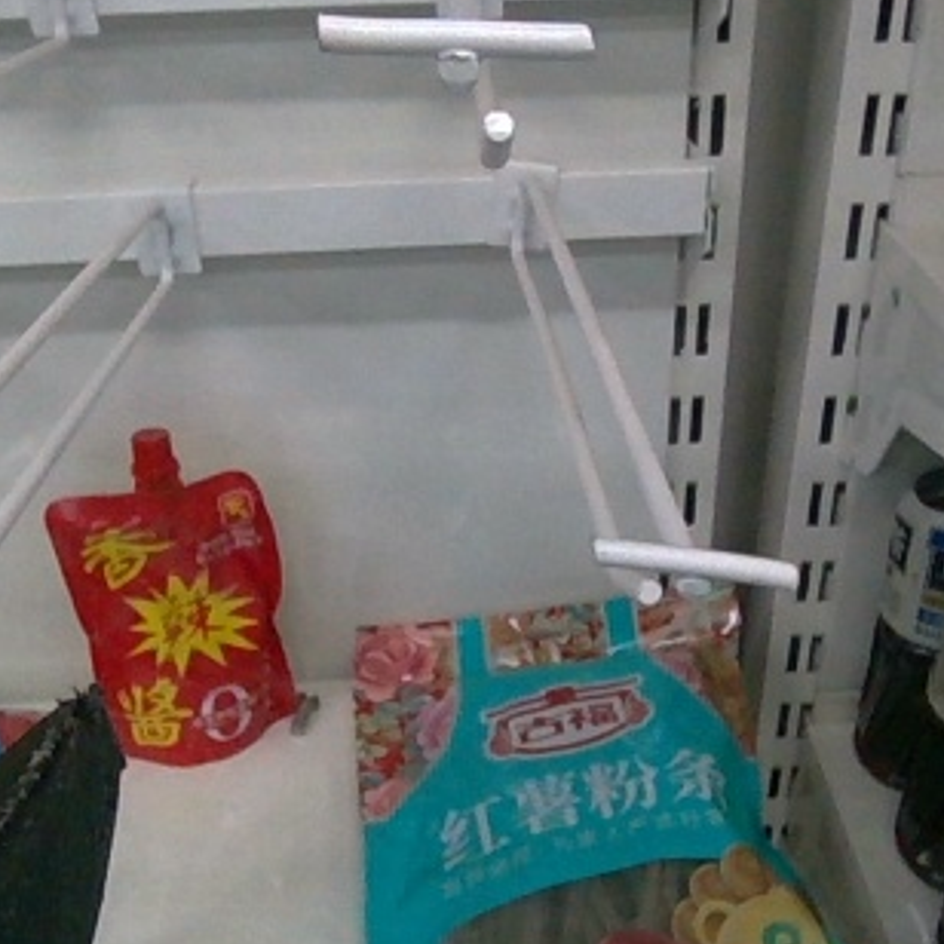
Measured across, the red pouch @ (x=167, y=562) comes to 9.3 centimeters.
